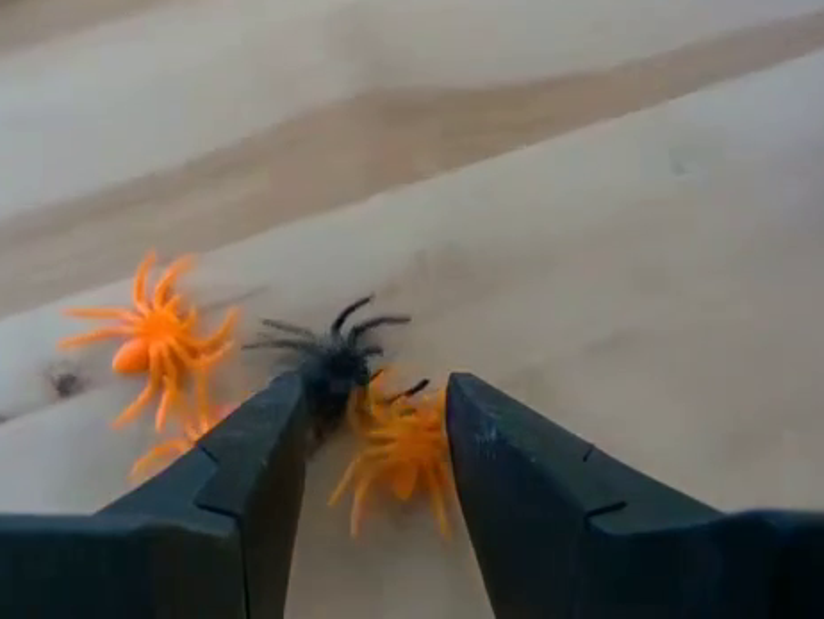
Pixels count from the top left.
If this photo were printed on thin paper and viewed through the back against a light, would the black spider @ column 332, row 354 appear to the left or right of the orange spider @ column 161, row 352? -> left
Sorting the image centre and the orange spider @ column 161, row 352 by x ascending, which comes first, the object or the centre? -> the object
